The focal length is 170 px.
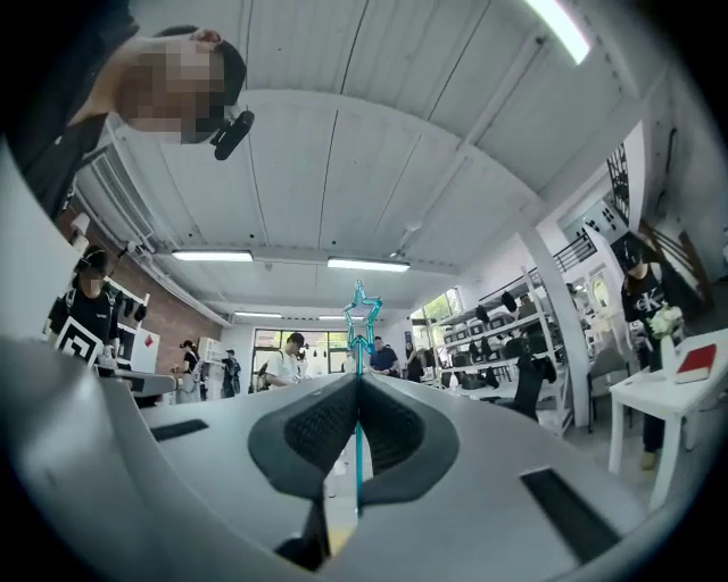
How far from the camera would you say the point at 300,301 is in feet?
13.396

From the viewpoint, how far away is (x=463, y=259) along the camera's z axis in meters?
2.973

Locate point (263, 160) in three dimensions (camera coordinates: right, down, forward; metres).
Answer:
(-0.916, -1.182, 1.249)

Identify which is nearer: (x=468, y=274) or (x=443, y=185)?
(x=443, y=185)

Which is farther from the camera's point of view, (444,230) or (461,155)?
(444,230)

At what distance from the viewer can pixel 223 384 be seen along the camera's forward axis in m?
3.650

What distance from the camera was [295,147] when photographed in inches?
47.30

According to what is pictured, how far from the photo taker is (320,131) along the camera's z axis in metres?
1.108

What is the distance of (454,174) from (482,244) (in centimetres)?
158.9

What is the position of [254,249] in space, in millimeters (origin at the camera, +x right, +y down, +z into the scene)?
(-1576, -556, 2244)

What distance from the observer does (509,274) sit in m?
5.706

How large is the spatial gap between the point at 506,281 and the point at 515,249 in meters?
1.350

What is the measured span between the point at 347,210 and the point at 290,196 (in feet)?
2.182

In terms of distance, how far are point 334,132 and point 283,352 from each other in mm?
2345

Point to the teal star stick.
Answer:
[364, 305]

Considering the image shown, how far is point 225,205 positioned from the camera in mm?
1585

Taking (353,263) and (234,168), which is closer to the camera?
(234,168)

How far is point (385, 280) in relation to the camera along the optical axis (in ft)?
11.564
